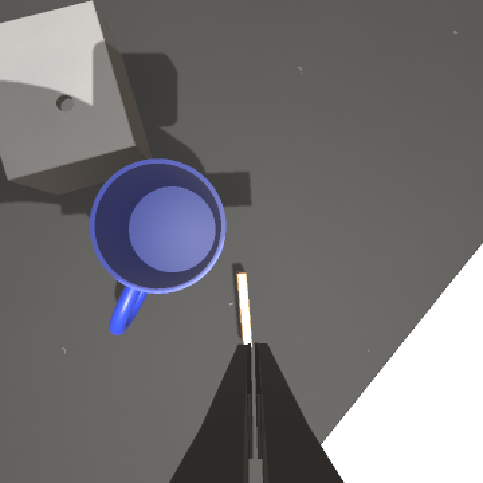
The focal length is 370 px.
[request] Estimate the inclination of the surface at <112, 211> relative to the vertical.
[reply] around 3°
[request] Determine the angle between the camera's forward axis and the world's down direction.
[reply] around 4°
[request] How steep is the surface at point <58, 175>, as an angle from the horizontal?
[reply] around 90°
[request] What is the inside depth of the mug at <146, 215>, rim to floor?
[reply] around 6 cm
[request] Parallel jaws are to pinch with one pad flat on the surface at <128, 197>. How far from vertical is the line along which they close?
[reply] around 86°
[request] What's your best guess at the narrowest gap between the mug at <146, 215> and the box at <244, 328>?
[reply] around 2 cm
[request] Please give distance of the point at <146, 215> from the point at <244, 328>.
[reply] around 11 cm
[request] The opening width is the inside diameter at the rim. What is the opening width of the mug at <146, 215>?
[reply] around 7 cm
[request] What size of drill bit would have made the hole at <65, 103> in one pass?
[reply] around 1 cm
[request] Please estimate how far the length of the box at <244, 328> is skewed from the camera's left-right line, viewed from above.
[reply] around 85°
